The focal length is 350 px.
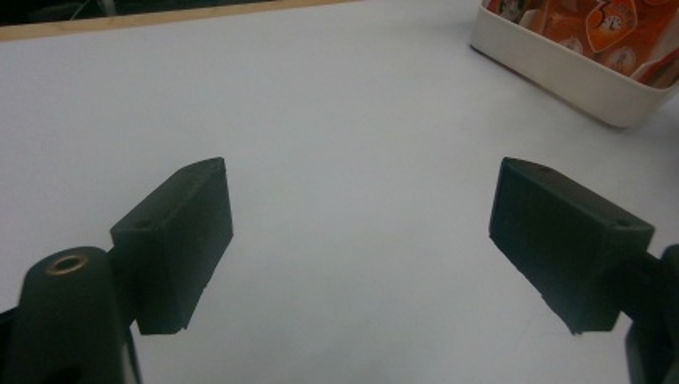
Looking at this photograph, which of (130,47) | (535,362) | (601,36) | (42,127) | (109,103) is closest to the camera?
(535,362)

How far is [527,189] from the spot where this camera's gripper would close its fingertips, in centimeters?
4.8

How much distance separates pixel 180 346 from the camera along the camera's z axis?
160mm

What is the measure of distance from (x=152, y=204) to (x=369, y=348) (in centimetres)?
13.6

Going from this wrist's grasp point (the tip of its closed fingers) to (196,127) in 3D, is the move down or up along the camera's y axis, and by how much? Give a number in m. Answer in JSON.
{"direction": "up", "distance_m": 0.045}

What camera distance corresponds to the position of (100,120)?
0.254 metres

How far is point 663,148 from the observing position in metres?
0.361

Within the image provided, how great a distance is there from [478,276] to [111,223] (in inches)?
8.66

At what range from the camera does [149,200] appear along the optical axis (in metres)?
0.077

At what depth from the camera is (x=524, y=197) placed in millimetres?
89

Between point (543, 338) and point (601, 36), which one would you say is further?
point (601, 36)

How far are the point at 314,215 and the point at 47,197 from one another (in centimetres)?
15.8

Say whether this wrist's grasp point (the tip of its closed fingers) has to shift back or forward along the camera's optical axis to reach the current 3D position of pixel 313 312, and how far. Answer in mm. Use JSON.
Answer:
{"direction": "forward", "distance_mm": 74}

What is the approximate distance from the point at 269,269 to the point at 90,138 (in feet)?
0.536

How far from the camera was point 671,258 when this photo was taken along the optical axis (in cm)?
6.4

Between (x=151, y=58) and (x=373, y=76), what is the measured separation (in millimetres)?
216

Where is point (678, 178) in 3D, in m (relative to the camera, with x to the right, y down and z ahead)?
(0.321, -0.013, 0.328)

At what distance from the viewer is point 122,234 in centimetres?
6.6

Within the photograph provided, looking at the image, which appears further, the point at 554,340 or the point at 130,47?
the point at 130,47

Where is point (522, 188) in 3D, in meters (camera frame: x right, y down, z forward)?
(0.047, -0.001, 0.089)

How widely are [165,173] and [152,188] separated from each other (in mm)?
14

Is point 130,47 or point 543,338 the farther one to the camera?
point 130,47

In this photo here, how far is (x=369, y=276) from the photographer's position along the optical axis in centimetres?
20.3

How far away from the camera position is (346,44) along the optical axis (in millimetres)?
410

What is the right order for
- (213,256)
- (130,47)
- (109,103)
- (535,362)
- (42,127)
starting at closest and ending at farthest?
(213,256) → (535,362) → (42,127) → (109,103) → (130,47)

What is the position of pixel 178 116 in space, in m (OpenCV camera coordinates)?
(-0.126, -0.060, 0.272)

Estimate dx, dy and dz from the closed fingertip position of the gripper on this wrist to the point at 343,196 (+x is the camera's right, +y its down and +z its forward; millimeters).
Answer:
(-2, 7, 135)
